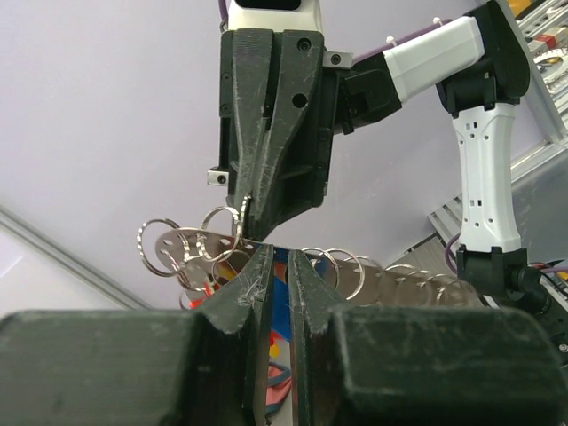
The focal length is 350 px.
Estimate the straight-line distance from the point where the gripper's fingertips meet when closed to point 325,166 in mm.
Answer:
84

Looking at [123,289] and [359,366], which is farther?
[123,289]

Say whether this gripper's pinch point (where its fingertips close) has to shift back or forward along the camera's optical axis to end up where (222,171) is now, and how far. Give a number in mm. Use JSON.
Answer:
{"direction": "forward", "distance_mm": 76}

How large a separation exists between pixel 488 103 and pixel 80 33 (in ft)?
2.176

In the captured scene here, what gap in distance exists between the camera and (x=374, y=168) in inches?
29.36

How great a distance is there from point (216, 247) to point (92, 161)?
69.6 centimetres

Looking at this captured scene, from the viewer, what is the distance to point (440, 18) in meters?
0.616

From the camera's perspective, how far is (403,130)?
27.86 inches

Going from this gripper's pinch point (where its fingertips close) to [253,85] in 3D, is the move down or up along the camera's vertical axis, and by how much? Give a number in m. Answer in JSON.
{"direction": "up", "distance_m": 0.085}

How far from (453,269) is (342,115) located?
0.431m

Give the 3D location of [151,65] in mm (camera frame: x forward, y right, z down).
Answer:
(635, -245, -275)

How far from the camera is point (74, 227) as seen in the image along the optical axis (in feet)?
2.635

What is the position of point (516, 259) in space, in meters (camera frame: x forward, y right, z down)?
(0.451, 0.304, 0.059)

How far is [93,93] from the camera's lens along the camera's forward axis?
0.655 metres

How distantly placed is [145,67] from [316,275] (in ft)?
2.157

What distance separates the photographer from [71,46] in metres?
0.615

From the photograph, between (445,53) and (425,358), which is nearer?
(425,358)

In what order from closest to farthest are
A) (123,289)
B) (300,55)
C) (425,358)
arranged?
(425,358) < (300,55) < (123,289)

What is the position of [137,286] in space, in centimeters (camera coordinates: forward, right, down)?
(89.9, -38.2, 18.6)

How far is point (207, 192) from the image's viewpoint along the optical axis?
76.9cm

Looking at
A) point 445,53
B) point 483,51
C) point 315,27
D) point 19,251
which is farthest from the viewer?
point 19,251

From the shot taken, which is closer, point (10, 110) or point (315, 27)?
point (315, 27)

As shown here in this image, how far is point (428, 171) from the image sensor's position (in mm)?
754

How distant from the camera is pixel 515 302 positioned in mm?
468

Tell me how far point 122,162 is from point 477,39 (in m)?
0.662

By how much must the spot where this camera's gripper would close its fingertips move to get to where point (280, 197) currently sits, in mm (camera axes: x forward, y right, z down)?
(41, 0, -26)

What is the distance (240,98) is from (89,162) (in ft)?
2.207
